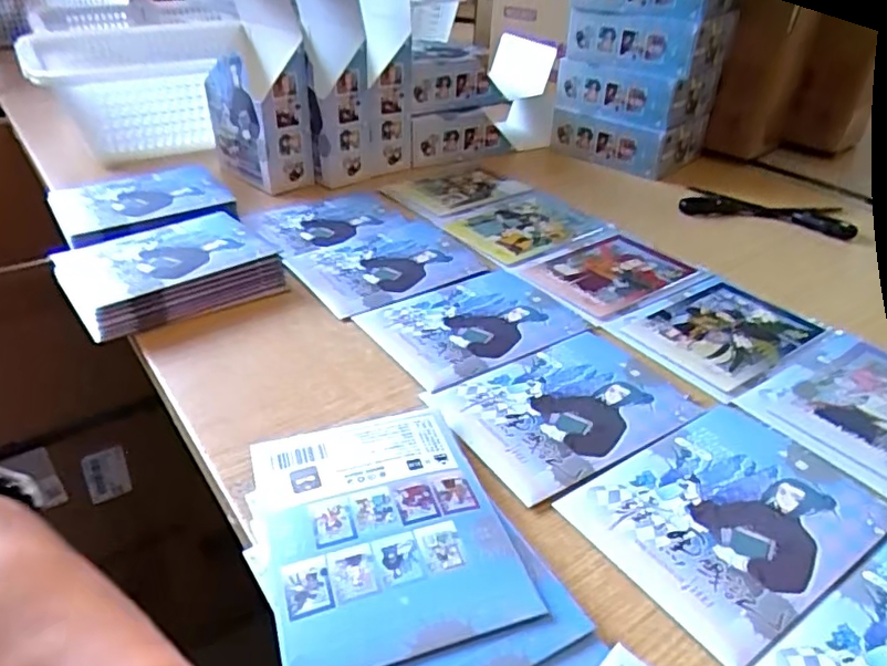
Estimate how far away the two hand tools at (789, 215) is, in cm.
65.2
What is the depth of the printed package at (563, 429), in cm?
39.9
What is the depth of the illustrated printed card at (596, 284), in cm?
53.7
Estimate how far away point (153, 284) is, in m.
0.49
